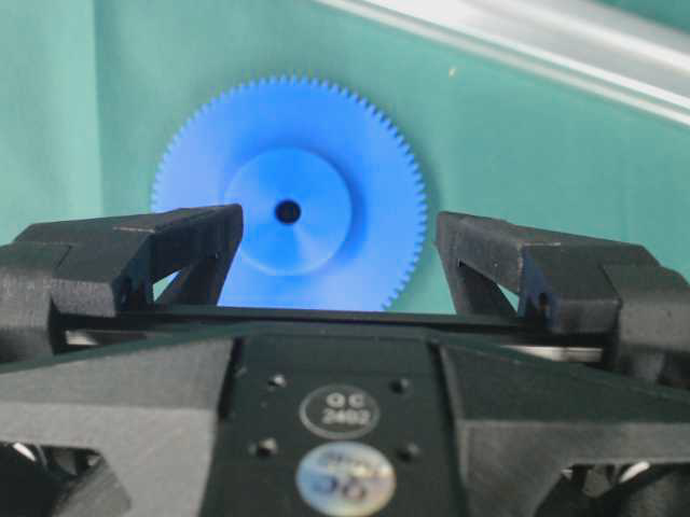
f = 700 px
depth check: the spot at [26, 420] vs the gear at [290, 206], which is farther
the gear at [290, 206]
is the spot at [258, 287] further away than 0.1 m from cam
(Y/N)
Y
